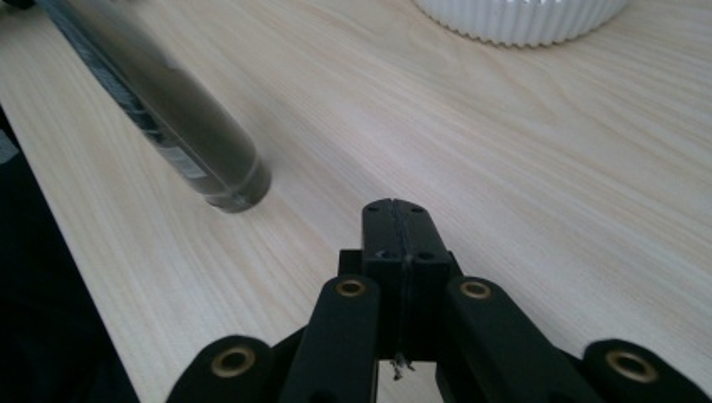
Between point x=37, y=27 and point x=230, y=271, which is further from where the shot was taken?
point x=37, y=27
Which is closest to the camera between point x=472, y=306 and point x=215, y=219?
point x=472, y=306
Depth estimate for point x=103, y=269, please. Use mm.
192
